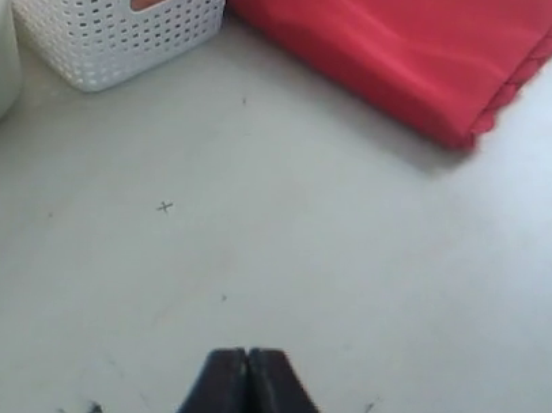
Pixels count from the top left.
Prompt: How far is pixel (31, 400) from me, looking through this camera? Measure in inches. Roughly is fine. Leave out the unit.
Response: 12

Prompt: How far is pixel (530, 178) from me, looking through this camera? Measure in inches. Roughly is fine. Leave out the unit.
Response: 17

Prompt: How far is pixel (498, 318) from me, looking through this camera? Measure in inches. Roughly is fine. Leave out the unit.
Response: 14

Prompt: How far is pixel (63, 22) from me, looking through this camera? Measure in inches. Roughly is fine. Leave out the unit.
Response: 16

